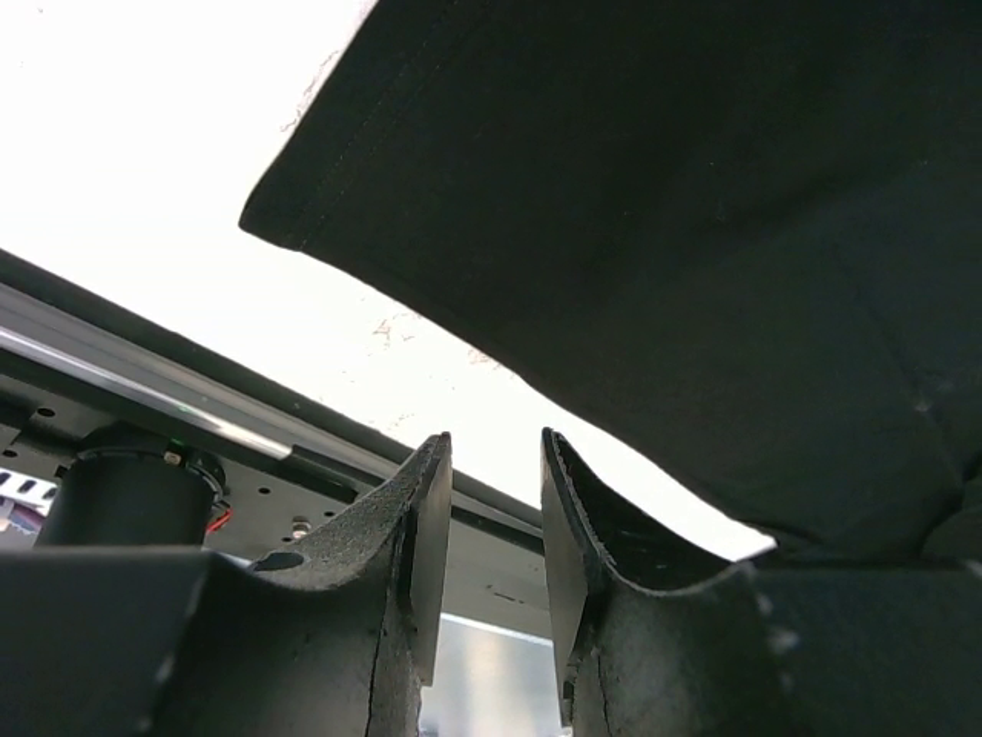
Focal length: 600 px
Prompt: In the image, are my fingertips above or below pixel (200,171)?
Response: Below.

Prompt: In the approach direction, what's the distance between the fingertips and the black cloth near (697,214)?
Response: ~9.5cm.

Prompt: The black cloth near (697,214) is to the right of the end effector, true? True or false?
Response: True.

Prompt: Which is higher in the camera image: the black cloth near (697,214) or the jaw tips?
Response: The black cloth near (697,214).

